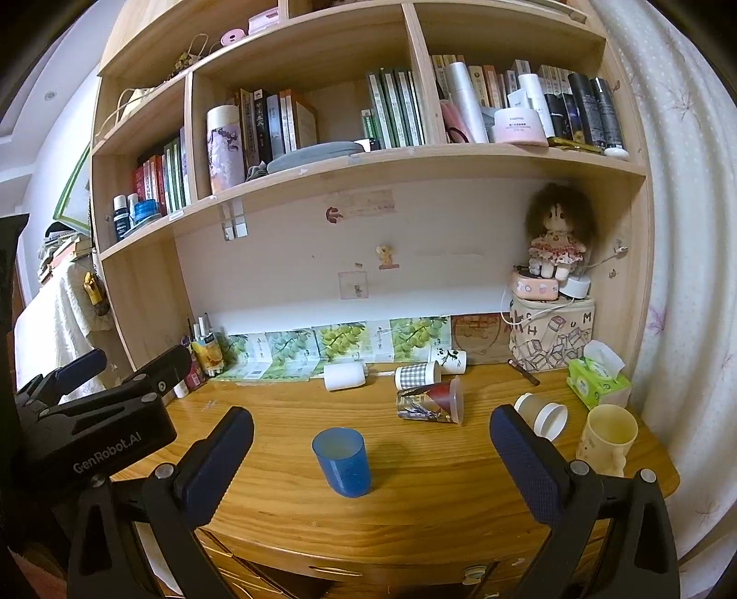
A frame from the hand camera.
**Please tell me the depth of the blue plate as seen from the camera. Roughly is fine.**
The camera can't see the blue plate from here.

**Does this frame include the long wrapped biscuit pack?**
no

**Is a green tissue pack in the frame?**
yes

